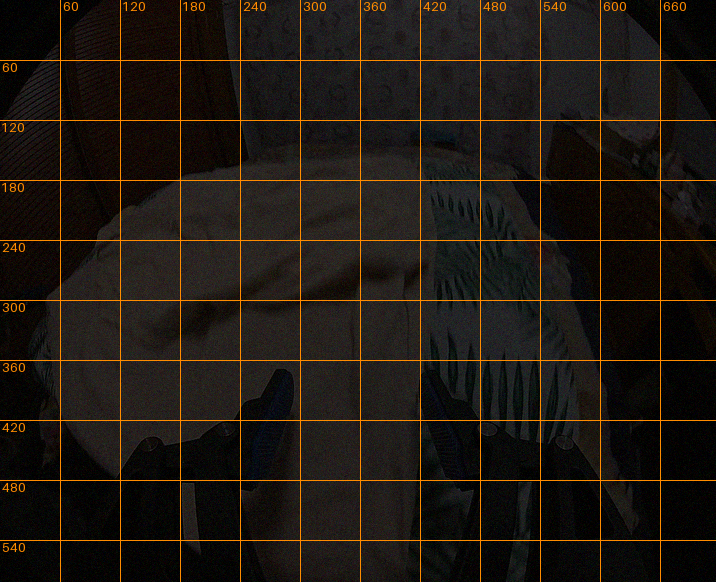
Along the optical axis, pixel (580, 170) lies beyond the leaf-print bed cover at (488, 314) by 0.889 m.
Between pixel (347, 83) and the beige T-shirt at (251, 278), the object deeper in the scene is pixel (347, 83).
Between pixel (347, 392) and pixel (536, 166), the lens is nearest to pixel (347, 392).
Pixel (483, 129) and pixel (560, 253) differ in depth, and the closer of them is pixel (560, 253).
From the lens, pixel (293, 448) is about 0.131 m away.
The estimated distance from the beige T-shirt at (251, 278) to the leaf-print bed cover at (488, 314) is 0.171 m.
